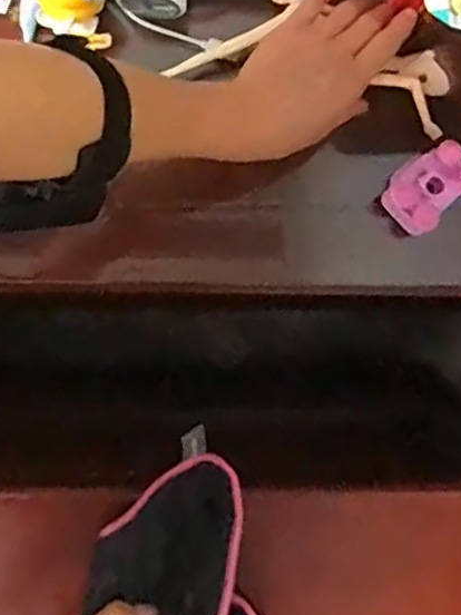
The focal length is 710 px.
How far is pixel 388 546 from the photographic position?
0.546 m

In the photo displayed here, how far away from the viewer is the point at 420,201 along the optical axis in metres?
0.542

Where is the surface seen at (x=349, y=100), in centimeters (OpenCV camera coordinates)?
(8.6, -15.1, 49.6)

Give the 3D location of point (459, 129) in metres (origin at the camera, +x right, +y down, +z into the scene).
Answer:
(0.184, -0.145, 0.561)

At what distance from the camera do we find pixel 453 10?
392mm

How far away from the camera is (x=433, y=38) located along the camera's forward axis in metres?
0.528

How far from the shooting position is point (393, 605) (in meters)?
0.544

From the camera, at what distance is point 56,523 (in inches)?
21.09

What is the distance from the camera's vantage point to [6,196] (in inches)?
15.21

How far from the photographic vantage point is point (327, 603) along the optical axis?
541 mm

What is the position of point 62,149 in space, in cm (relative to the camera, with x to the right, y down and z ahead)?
(-8.3, -7.9, 33.8)

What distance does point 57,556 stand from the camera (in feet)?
1.744
